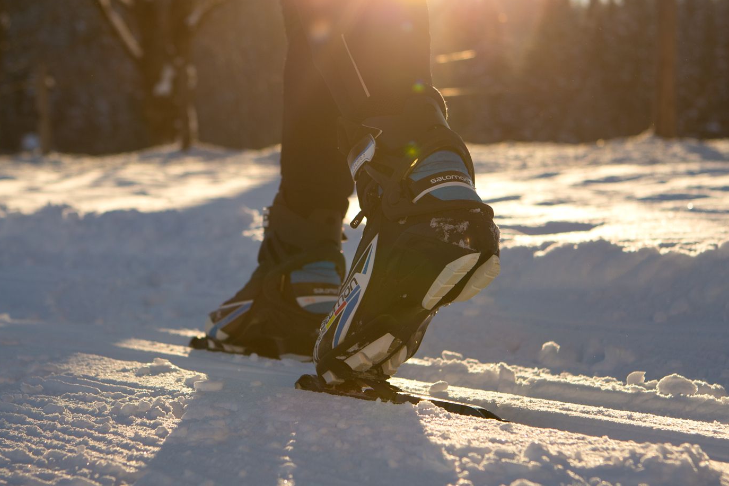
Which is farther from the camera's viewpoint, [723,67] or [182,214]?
[723,67]

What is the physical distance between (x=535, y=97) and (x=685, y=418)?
54325 mm

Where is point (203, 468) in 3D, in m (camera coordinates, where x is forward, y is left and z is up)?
(0.86, 0.18, -0.26)

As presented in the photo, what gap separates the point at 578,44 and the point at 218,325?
5755 centimetres

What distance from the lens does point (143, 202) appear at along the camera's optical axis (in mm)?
3372

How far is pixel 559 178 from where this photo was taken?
4.16 meters

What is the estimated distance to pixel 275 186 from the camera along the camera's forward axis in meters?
4.17

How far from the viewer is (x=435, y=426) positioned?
1005 mm

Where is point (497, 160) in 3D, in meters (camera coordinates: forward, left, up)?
(5.67, -1.02, 0.64)

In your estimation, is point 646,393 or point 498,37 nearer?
point 646,393

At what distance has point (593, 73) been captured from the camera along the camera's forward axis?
53.3 meters

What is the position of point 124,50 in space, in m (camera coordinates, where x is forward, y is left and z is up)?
(10.67, 3.43, 2.76)

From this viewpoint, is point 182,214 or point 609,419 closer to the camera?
point 609,419

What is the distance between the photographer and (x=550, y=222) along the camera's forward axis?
2402 millimetres

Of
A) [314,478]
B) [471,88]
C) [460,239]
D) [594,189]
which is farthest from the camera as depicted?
[471,88]

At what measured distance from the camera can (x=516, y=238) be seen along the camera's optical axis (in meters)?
2.15

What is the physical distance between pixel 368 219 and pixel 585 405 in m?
0.45

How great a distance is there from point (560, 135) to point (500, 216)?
5206 cm

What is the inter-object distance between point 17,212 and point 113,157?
4.94m

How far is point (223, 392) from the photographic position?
1185mm

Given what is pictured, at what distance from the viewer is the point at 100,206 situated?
3.17m

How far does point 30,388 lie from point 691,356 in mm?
1194

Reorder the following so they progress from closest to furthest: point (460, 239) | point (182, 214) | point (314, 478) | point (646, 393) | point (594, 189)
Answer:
point (314, 478) → point (460, 239) → point (646, 393) → point (182, 214) → point (594, 189)
